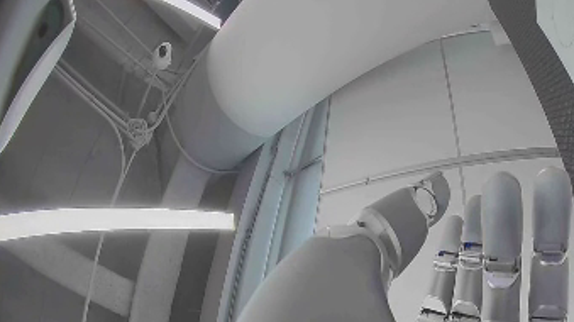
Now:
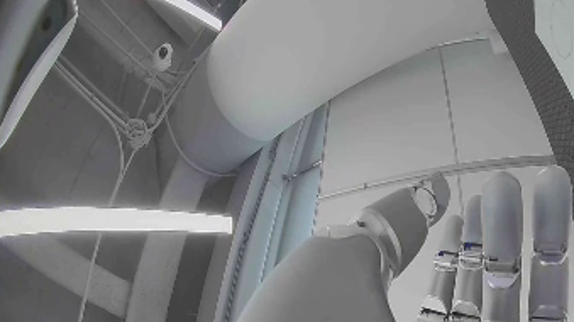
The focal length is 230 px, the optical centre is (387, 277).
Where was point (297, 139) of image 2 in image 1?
[298, 134]
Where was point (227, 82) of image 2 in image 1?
[227, 79]
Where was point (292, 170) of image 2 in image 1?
[293, 165]
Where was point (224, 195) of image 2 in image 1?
[226, 192]
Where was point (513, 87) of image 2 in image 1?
[515, 78]
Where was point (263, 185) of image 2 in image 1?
[265, 181]
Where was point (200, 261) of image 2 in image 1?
[203, 259]
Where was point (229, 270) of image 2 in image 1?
[232, 267]
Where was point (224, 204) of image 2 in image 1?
[226, 201]
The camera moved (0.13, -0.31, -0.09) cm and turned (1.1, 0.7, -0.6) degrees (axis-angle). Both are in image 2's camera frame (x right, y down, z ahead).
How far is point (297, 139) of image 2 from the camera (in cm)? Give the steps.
Same point in image 1: (298, 134)
Lens distortion: too large to triangulate
Estimated depth ≈ 236.4 cm
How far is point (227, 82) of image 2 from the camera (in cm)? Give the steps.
Same point in image 1: (227, 79)
Lens distortion: too large to triangulate
Estimated depth ≈ 102.7 cm
